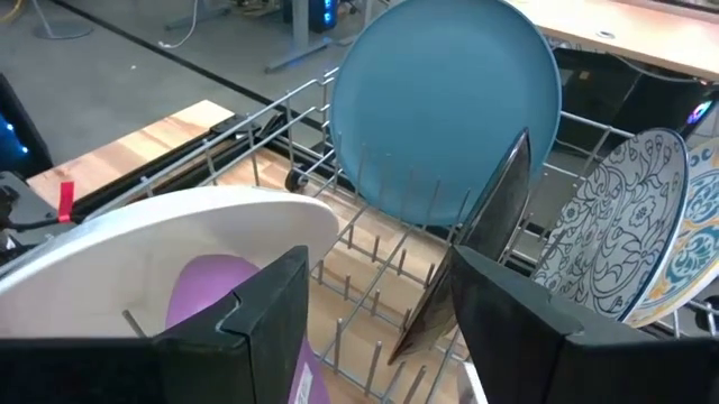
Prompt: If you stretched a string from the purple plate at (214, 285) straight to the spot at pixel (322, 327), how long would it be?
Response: around 23.5 centimeters

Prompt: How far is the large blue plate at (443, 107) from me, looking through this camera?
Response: around 42.4 centimeters

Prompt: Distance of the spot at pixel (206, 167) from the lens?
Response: around 54.3 centimeters

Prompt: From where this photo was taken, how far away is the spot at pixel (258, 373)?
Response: around 6.2 centimeters

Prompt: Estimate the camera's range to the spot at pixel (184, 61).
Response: around 264.2 centimeters

